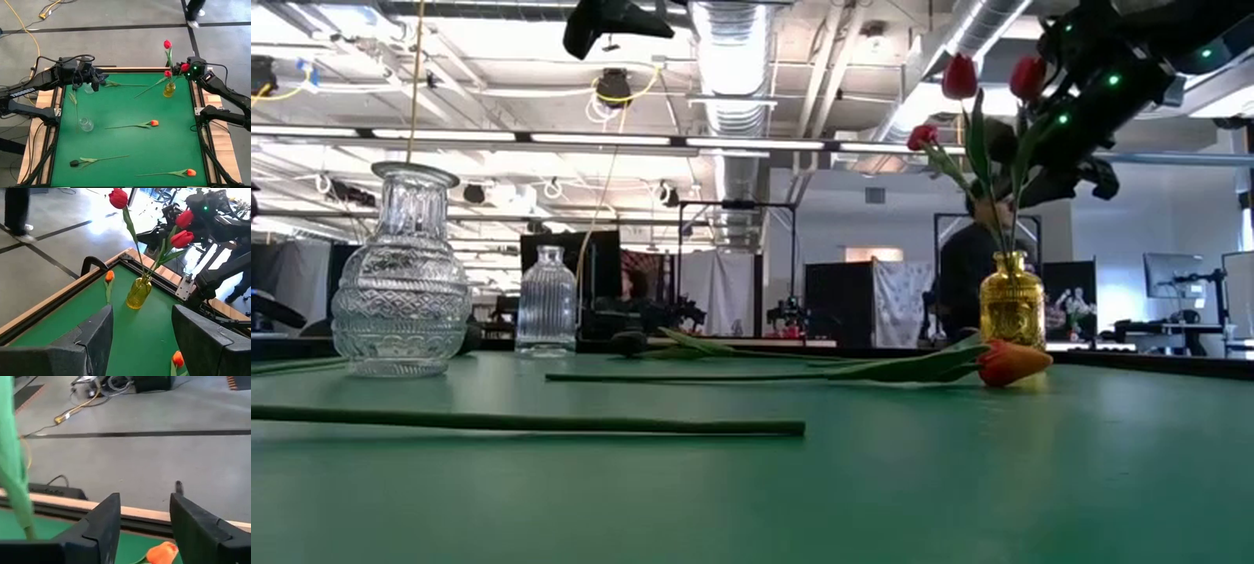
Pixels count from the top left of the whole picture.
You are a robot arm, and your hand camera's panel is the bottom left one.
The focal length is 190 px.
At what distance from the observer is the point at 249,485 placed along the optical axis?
4.128ft

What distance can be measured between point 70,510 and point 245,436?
65.57 inches

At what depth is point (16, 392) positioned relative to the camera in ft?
11.600

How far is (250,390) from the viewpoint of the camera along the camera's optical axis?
6.591ft

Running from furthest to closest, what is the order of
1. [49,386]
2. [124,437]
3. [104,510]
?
1. [49,386]
2. [124,437]
3. [104,510]

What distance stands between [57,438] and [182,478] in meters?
1.474

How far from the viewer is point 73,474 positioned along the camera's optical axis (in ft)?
5.666

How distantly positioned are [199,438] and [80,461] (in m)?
1.101

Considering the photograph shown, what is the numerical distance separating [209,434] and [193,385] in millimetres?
985

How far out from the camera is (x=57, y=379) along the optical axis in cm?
353.5

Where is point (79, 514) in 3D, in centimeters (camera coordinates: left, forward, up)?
(8.4, 35.2, -8.2)

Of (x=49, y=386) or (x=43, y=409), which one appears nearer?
(x=43, y=409)

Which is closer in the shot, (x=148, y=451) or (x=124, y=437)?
(x=148, y=451)

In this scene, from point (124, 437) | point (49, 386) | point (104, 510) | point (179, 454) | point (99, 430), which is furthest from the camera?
point (49, 386)

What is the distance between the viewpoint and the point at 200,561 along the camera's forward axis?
2.76 inches

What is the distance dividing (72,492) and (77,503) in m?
0.415

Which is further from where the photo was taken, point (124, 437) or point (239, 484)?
point (124, 437)

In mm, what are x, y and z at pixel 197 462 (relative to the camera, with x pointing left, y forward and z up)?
(-562, 1495, 58)

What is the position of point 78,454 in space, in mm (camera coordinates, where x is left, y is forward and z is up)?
(462, 1904, 149)

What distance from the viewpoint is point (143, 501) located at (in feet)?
4.482

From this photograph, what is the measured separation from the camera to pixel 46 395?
3.136m

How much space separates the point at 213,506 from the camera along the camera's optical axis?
1218 millimetres

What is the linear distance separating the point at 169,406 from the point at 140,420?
377 mm
